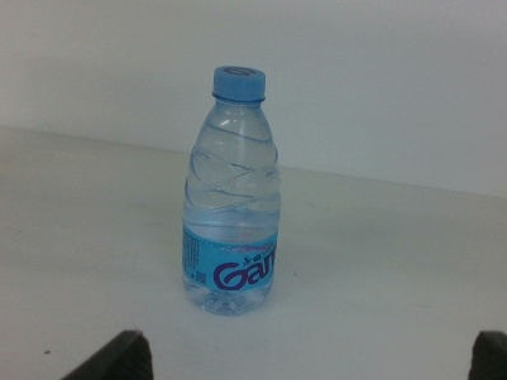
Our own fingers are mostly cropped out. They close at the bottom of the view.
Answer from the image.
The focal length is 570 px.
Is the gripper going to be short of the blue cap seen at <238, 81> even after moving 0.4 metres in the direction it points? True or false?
False.
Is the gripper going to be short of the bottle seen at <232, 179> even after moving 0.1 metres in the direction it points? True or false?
True.
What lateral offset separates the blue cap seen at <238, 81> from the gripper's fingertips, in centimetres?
Left 3.5 centimetres.
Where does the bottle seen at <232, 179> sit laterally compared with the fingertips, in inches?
Left 1.6 inches.
